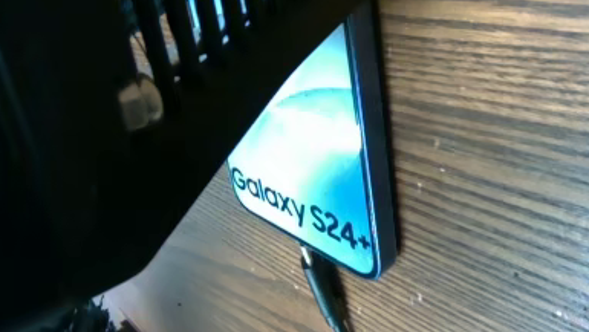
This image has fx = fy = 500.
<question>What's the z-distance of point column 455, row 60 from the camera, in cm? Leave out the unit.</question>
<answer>10.1</answer>
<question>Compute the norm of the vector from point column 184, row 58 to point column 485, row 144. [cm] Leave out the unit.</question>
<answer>6.6</answer>
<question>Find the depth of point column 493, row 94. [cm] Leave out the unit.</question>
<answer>9.7</answer>
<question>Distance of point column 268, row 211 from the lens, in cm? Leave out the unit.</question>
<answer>17.2</answer>
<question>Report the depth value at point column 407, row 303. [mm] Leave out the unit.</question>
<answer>149</answer>
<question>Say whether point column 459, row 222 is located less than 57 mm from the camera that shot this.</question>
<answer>no</answer>
